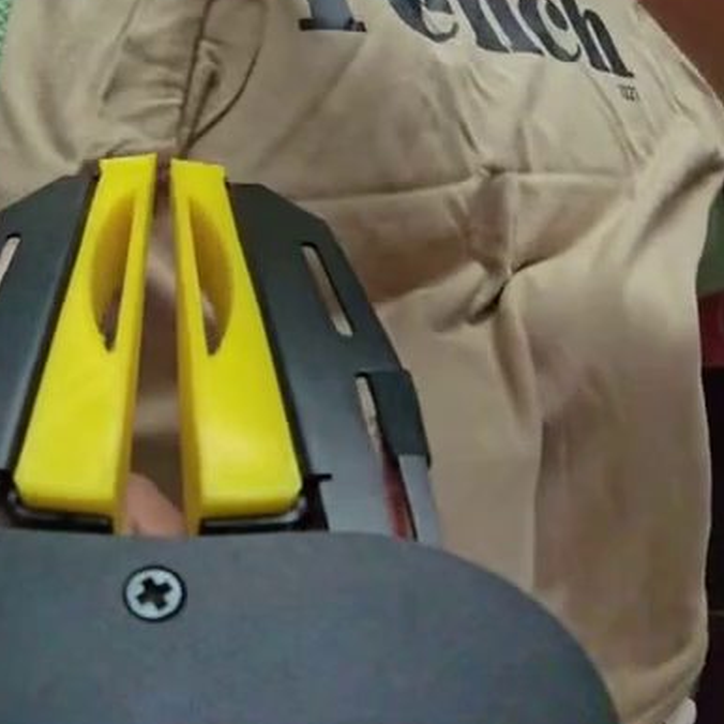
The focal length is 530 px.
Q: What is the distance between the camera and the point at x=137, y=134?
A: 184 mm
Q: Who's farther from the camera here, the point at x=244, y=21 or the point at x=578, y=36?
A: the point at x=578, y=36
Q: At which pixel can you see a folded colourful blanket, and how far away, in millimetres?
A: not in the image
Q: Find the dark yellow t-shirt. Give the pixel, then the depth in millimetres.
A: x=456, y=164, 269 mm
